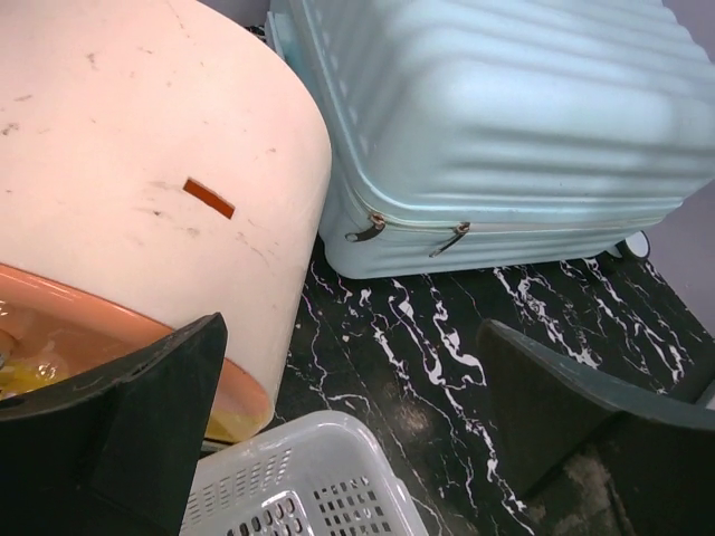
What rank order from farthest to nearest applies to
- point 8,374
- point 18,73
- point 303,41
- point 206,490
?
point 303,41
point 206,490
point 8,374
point 18,73

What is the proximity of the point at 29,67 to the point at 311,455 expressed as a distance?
26.4 cm

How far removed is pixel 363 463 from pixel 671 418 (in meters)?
0.246

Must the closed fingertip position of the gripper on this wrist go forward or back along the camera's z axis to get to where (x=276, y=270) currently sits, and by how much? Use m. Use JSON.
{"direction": "forward", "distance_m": 0.054}

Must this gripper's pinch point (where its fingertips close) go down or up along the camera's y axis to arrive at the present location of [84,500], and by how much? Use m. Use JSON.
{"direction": "down", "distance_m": 0.018}

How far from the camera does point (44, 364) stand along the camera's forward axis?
0.600 feet

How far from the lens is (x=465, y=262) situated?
0.474 metres

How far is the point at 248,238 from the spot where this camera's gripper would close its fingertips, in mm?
69

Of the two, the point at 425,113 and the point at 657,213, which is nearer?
the point at 425,113

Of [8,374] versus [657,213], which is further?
[657,213]

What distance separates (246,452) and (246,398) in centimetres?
9.1

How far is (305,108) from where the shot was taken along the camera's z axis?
0.802ft

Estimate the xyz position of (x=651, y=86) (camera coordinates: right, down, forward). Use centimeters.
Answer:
(24.0, -15.2, 35.3)

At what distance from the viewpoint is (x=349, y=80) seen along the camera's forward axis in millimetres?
337

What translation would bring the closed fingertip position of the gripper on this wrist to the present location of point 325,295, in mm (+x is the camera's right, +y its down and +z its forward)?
(-32, 4, 298)

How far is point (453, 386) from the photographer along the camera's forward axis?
17.63 inches

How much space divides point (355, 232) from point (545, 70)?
0.602ft

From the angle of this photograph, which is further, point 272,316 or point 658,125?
point 658,125

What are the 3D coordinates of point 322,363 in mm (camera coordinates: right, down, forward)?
(-35, 86, 413)

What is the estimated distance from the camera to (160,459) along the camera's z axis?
3.86 inches

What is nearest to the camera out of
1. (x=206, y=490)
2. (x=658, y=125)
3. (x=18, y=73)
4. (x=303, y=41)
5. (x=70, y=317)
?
(x=70, y=317)

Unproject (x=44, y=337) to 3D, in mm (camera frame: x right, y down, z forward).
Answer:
(-116, 24, 159)

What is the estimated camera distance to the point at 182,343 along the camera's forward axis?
0.110 meters

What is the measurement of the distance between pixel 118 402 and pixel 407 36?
0.916 ft

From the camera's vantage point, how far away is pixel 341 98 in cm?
34.8

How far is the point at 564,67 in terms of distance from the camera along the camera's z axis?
0.313m

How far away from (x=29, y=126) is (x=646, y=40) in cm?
48.7
